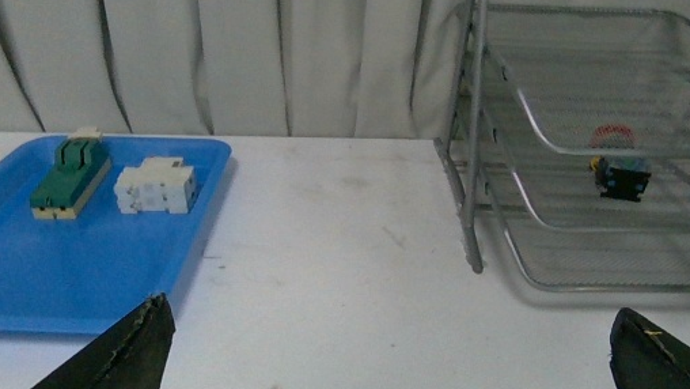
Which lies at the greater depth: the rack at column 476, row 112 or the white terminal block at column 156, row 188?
white terminal block
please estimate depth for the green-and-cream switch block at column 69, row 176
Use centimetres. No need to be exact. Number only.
59
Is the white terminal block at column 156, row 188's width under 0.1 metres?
Yes.
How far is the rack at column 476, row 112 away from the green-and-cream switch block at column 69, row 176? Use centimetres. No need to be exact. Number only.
43
